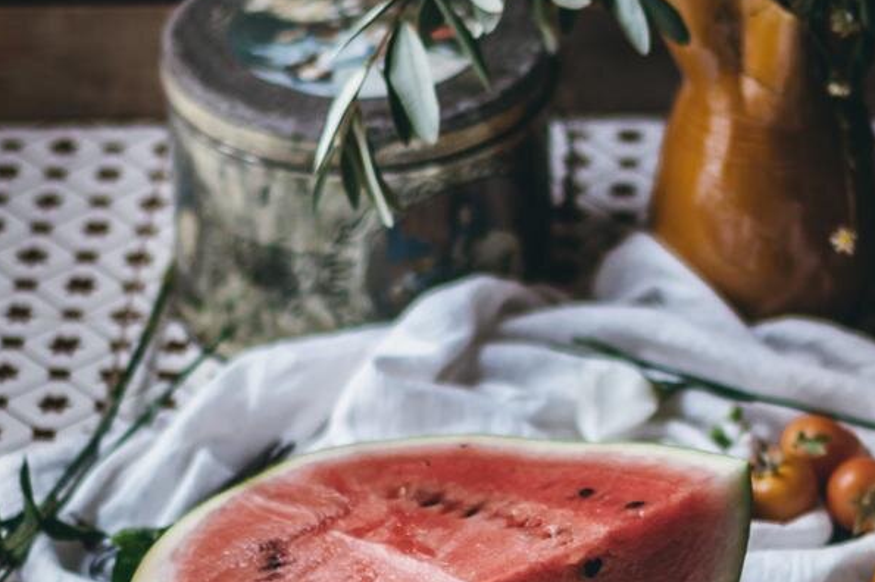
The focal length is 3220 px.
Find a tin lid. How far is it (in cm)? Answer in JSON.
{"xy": [312, 50], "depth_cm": 150.3}
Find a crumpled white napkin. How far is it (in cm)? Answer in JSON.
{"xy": [587, 394], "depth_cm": 147.6}
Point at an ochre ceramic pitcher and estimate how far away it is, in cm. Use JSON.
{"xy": [765, 159], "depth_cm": 149.6}
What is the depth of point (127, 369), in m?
1.532
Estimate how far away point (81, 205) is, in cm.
165.1
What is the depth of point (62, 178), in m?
1.672
